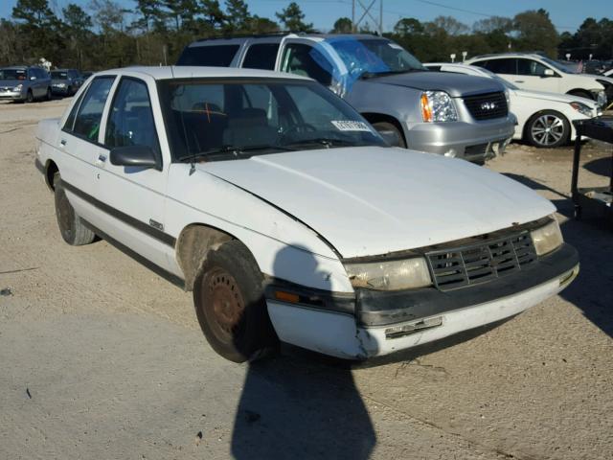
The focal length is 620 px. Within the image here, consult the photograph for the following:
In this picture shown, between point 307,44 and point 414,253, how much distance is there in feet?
19.5

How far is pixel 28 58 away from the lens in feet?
193

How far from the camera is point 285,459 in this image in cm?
269

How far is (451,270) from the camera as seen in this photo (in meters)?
2.93

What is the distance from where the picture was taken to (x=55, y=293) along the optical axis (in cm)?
471

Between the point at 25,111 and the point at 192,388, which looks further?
the point at 25,111

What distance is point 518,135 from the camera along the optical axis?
38.1ft

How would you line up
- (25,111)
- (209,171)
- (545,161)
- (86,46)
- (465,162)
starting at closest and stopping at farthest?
(209,171) < (465,162) < (545,161) < (25,111) < (86,46)

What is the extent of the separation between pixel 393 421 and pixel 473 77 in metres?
6.26

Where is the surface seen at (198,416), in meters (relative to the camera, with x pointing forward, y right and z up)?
(3.03, -0.53, -0.91)

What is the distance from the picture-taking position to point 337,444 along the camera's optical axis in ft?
9.16

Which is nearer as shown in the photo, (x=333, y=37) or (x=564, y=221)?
(x=564, y=221)

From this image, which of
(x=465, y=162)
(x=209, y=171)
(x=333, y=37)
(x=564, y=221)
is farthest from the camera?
(x=333, y=37)

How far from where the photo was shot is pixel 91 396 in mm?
3236

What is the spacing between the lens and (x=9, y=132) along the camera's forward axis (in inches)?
619

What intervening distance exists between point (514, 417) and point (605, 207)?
3527 millimetres

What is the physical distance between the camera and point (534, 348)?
3689 mm

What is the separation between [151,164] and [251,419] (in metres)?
1.67

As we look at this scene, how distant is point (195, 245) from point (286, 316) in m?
0.99

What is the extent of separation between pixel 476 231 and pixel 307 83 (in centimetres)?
226

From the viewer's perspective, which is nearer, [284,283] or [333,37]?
[284,283]

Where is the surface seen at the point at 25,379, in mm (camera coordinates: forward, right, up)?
(3439, -1562, -828)

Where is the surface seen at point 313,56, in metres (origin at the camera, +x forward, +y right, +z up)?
(8.17, 0.09, 2.30)
